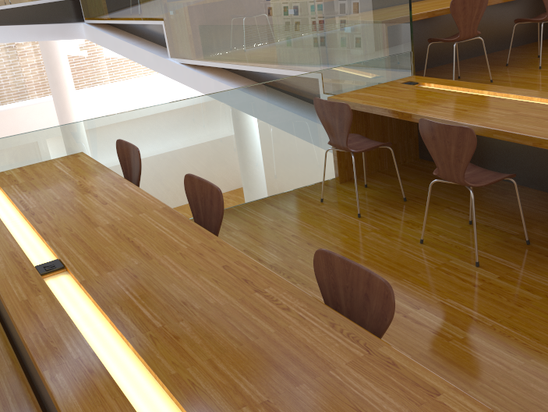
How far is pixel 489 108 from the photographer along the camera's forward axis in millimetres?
3824

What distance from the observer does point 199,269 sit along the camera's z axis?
2.30 metres

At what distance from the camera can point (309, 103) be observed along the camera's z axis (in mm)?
4697

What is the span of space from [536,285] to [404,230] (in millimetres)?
941

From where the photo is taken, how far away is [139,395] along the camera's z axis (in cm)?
170

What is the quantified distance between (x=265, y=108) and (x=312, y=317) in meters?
2.83

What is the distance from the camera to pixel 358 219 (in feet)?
13.6

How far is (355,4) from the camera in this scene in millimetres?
5293

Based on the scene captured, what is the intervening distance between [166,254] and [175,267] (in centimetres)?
13

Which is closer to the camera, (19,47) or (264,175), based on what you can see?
(264,175)

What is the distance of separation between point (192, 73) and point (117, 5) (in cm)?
197

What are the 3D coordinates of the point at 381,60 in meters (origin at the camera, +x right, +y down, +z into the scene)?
(0.75, -1.01, 4.85)

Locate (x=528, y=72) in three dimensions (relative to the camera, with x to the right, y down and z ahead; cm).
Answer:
(209, -109, 568)

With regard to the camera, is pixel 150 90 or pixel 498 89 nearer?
pixel 498 89

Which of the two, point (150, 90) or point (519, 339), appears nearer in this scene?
point (519, 339)

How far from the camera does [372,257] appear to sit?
364cm

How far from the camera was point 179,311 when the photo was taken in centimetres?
204

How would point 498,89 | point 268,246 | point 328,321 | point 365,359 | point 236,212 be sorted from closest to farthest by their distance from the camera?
point 365,359, point 328,321, point 268,246, point 498,89, point 236,212

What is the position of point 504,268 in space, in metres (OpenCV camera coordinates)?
(1.12, 0.30, 3.31)

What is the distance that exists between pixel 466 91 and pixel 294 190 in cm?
132

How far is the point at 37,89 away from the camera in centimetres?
1447

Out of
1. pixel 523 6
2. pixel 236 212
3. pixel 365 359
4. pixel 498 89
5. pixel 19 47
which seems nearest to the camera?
pixel 365 359

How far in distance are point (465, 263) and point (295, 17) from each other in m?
3.26
